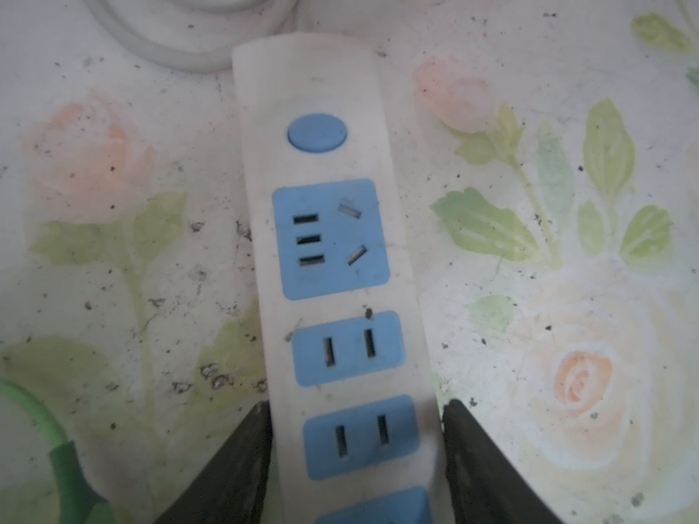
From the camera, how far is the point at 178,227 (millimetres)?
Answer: 117 mm
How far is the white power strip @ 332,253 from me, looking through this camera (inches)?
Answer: 3.5 in
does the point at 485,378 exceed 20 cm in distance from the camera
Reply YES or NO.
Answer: NO
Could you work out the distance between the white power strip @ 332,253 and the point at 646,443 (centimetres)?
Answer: 16.3 cm
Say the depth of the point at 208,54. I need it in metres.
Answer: 0.127 m
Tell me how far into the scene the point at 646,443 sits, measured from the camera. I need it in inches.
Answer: 5.1 in
